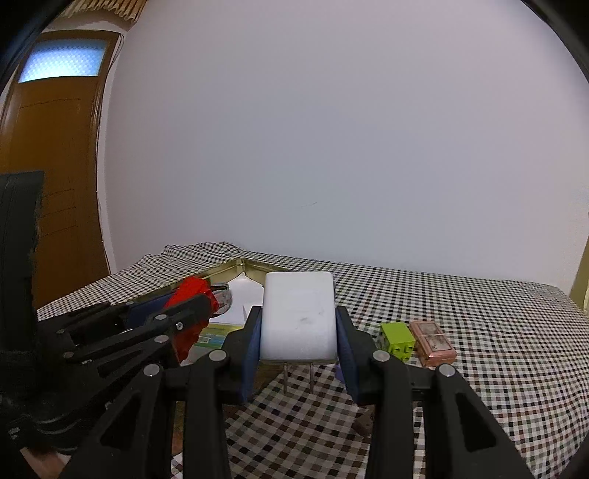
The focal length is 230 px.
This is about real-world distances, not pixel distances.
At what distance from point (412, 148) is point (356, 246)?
0.822 feet

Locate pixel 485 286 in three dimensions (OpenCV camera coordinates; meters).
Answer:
(0.401, 0.080, 0.357)

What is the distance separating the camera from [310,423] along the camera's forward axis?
146 millimetres

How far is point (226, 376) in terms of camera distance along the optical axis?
7.0cm

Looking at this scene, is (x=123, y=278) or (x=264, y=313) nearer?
(x=264, y=313)

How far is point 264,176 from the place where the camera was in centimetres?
51.1

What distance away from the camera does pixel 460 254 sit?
45.6cm

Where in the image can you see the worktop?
(497, 332)

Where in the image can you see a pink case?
[432,343]

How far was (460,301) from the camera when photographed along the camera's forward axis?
32.1 cm

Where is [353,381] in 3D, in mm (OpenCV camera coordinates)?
(21, 50, 73)

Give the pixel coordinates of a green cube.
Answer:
(396, 341)

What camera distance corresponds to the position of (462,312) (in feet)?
0.942

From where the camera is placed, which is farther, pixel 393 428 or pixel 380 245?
pixel 380 245

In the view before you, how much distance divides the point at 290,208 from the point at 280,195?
1.52 inches

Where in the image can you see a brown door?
(48, 184)

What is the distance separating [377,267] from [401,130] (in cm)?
30.2

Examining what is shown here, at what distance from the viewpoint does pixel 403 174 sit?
0.423m

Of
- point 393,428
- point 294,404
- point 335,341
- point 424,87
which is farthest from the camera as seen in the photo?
point 424,87

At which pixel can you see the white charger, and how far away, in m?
[299,317], 0.115 m

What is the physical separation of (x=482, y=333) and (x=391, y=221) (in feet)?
0.982

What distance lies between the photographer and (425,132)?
15.11 inches
